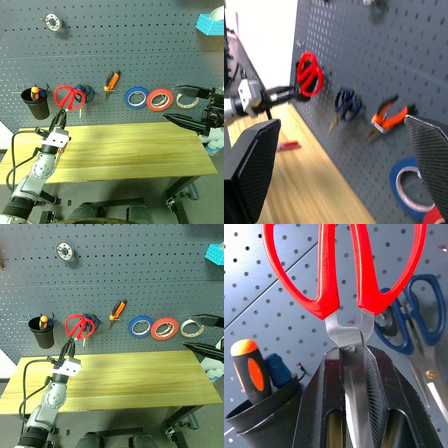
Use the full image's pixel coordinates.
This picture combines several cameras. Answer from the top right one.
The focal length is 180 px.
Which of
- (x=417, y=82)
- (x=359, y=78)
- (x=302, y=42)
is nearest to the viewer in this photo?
(x=417, y=82)

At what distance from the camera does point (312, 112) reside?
75.2 centimetres

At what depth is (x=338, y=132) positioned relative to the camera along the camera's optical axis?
0.600 meters

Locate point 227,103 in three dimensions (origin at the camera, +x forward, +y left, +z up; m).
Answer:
(0.413, 0.251, 0.019)

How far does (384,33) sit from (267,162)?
14.97 inches

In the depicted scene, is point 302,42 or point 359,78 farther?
point 302,42

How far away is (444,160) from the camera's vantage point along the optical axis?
0.074 m

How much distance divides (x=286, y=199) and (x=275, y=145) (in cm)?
46.9

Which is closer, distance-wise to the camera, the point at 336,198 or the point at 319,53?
the point at 336,198

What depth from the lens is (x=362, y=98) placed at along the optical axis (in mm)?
465

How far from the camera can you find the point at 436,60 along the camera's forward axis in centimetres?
31.0

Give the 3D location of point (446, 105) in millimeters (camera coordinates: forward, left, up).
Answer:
(307, -180, 10)

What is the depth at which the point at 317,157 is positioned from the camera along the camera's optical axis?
24.90 inches

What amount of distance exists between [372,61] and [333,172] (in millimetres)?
367

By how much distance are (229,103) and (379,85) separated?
0.347 metres

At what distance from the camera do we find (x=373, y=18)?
0.402 meters

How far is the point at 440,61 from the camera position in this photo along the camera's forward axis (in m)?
0.305

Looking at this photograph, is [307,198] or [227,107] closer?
[227,107]

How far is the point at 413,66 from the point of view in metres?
0.343

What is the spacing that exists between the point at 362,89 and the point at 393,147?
0.159 meters

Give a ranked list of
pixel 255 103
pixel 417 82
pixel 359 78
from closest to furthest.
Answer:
pixel 417 82
pixel 255 103
pixel 359 78

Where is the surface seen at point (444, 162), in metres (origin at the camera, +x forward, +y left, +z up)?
(0.074, -0.043, -0.020)

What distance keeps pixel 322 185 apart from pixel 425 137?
51.6 centimetres
